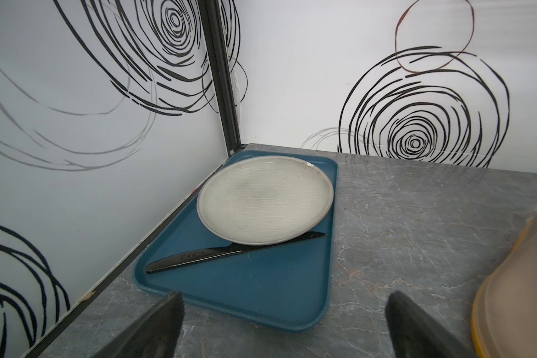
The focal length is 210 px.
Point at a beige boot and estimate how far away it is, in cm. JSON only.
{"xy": [535, 298], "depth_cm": 20.5}
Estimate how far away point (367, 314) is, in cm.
20.3
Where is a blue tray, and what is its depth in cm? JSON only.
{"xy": [247, 314], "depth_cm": 20.4}
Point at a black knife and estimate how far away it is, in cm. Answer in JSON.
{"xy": [214, 257], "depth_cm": 25.4}
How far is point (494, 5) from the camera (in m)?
0.336
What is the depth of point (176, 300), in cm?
8.8
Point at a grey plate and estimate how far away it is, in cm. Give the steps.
Position in the image: (265, 200)
Endpoints: (196, 209), (333, 191)
Size in pixels = √((333 - 196)² + (209 - 191)²) = 138 px
Physical size ≈ 19.8 cm
Depth = focal length × physical size / size in pixels = 210 × 19.8 / 138 = 30.1 cm
